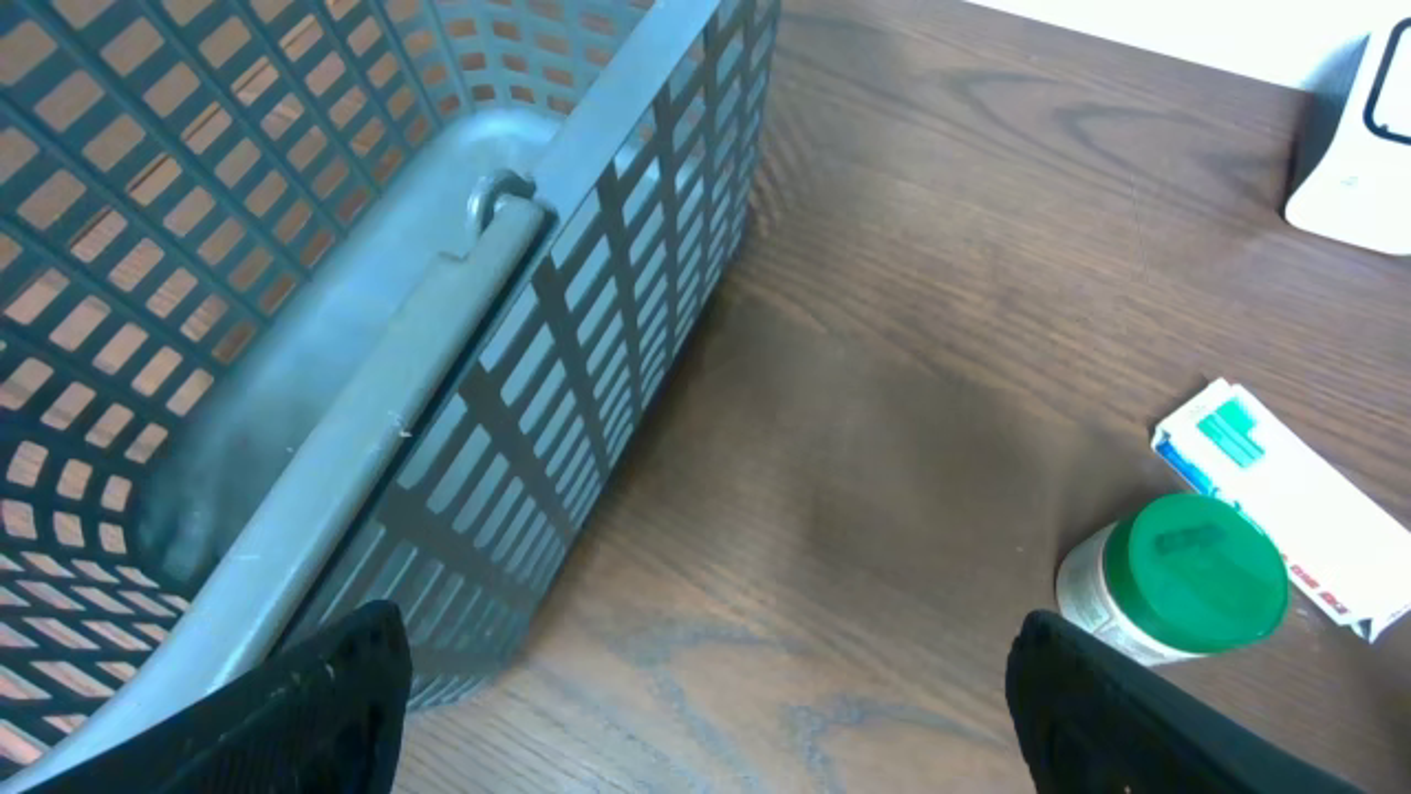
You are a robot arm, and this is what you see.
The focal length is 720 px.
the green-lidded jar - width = 2.6 inches
